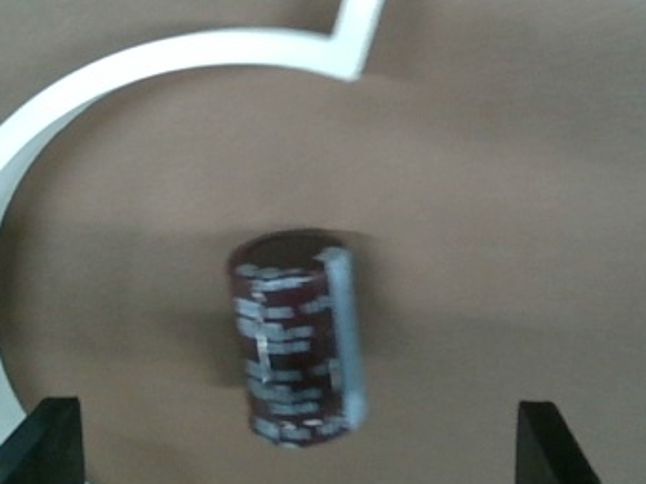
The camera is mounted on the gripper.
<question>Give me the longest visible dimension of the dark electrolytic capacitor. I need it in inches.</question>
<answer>2</answer>
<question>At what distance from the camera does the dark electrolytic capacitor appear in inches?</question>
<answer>7</answer>
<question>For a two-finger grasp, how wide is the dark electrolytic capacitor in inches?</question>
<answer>1</answer>
